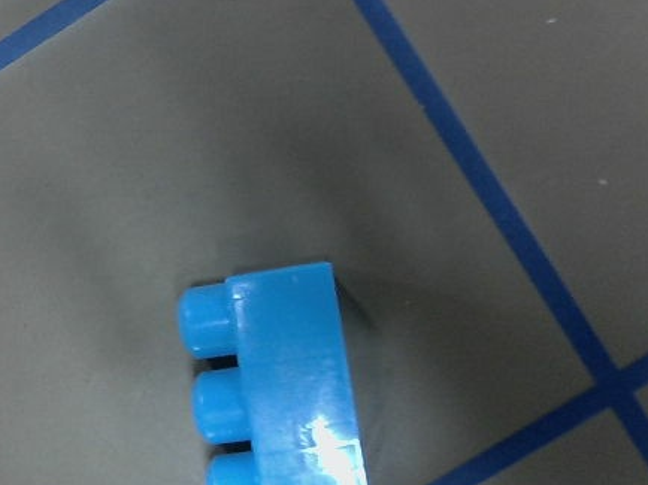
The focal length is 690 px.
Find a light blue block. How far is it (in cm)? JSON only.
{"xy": [288, 411], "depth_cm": 22.9}
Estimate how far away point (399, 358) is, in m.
0.264
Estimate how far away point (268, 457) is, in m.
0.229
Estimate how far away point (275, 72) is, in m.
0.265
